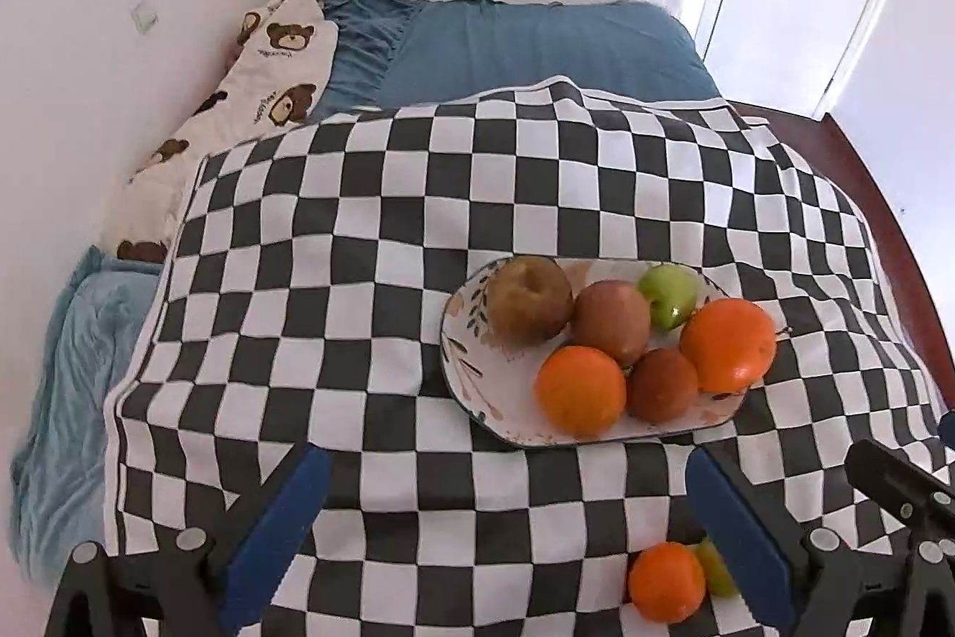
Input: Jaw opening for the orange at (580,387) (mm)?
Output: 65 millimetres
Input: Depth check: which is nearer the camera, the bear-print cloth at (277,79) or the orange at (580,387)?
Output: the orange
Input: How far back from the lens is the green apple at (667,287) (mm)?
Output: 337 millimetres
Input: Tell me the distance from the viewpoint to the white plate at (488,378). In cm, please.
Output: 33 centimetres
